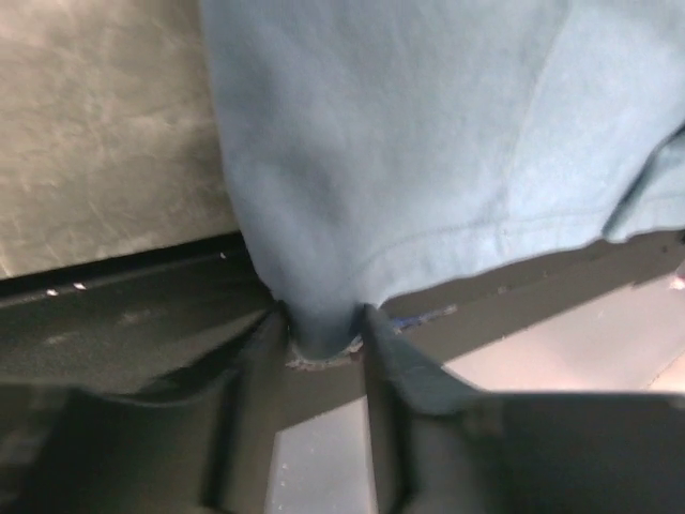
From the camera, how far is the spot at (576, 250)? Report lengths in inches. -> 9.6 inches
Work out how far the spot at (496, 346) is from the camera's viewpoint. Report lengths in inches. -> 11.0 inches
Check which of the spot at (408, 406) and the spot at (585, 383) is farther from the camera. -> the spot at (585, 383)
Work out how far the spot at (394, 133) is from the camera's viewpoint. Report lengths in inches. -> 5.1 inches
